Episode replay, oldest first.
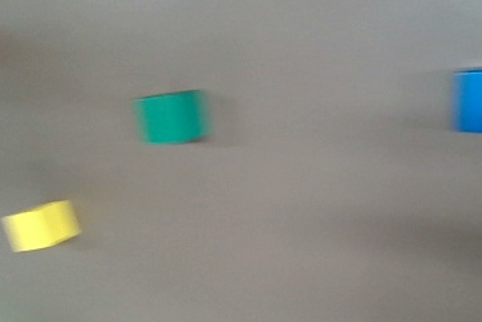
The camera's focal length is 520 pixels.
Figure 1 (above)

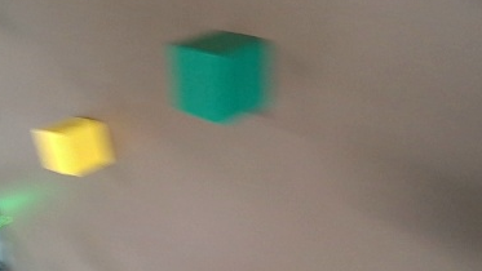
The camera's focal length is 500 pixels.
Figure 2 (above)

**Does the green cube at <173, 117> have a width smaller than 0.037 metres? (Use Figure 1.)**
no

